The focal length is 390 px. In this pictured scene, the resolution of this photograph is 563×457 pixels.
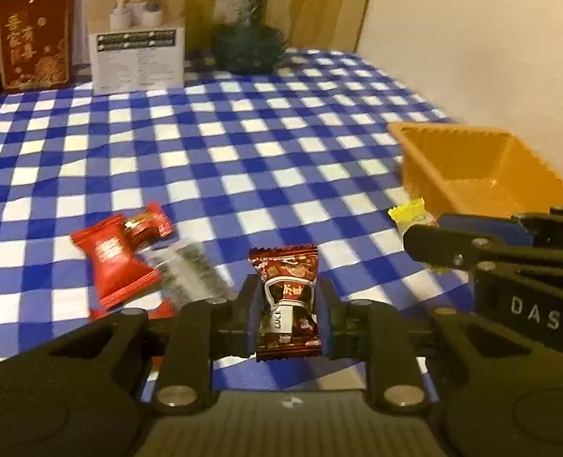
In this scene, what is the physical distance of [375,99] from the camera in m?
0.597

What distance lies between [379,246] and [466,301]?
0.312 ft

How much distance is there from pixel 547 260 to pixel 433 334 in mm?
66

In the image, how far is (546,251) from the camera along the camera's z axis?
12.2 cm

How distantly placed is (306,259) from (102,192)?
10.19 inches

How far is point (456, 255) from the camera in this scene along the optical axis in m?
0.163

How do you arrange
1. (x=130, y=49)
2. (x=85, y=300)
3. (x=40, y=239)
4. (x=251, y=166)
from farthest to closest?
(x=130, y=49)
(x=251, y=166)
(x=40, y=239)
(x=85, y=300)

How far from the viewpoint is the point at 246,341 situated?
0.104 meters

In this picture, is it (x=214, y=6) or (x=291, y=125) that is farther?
(x=214, y=6)

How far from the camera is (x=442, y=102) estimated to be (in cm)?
60.7

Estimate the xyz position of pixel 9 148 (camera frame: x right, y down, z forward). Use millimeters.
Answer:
(-316, -84, 362)

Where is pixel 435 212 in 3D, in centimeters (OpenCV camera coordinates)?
(14.9, -1.4, 35.7)

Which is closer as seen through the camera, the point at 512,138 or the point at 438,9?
the point at 512,138

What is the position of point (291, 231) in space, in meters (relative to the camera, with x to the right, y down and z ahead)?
(0.009, 0.002, 0.344)

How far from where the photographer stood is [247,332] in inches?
4.12

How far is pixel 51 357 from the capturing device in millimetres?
68

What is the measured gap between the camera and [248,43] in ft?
1.797

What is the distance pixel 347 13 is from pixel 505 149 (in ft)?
1.501

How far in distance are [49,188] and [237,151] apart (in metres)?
0.210

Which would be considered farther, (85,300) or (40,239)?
(40,239)

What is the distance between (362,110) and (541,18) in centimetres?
31.4

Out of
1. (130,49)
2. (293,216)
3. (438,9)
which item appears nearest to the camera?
(293,216)

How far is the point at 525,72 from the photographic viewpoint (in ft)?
1.461
